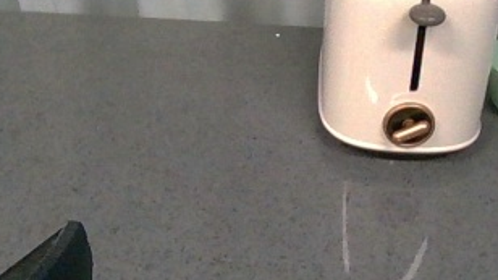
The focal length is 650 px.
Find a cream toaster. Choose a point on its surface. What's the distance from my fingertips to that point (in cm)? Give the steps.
Where the fingertips would meet: pixel (340, 250), depth: about 10.2 cm
Cream toaster: pixel (411, 12), depth: about 43.8 cm
Ahead = object depth - fingertip depth = 43.8 - 10.2 = 33.6 cm
Right of the fingertips: about 7.8 cm
Down from the fingertips: about -9.1 cm
Straight-line distance = sqrt(ahead^2 + right^2 + down^2) = sqrt(33.6^2 + 7.8^2 + (-9.1)^2) = 35.7 cm
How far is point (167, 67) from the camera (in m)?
0.671
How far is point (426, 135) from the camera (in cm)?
49.4
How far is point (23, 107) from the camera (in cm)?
59.3
